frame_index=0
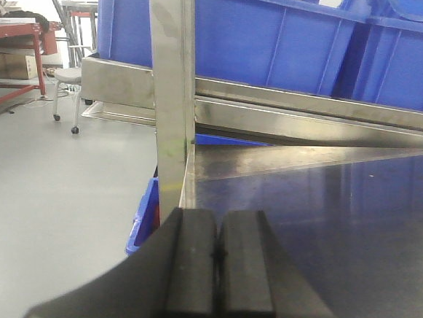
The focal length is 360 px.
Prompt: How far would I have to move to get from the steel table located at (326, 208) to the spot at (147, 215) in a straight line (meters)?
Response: about 0.77 m

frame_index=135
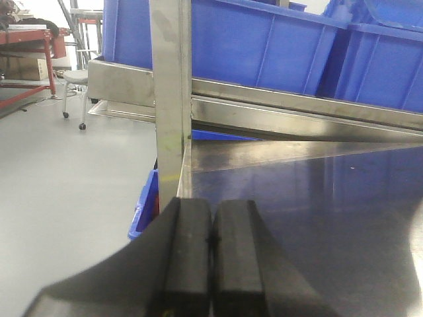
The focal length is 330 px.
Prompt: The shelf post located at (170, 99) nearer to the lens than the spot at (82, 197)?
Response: yes

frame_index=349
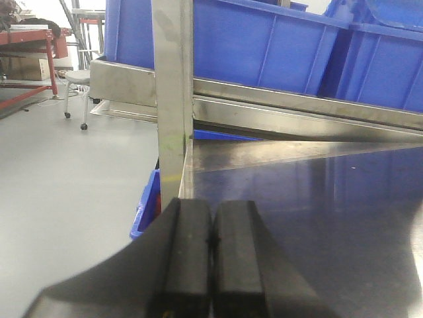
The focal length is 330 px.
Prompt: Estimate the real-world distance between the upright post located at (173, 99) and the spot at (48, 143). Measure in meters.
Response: about 2.15 m

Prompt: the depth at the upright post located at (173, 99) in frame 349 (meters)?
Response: about 0.59 m

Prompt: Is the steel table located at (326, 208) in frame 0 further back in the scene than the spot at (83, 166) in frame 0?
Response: no

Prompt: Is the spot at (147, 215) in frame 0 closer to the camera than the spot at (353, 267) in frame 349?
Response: no

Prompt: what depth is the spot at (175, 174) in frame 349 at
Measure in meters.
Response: about 0.65 m

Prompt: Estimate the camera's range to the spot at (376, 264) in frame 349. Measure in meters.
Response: about 0.31 m

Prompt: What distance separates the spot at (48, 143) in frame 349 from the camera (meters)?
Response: about 2.44 m

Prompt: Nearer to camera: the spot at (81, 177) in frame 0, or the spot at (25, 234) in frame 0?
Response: the spot at (25, 234) in frame 0

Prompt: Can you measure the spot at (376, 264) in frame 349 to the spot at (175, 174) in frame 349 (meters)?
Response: about 0.41 m

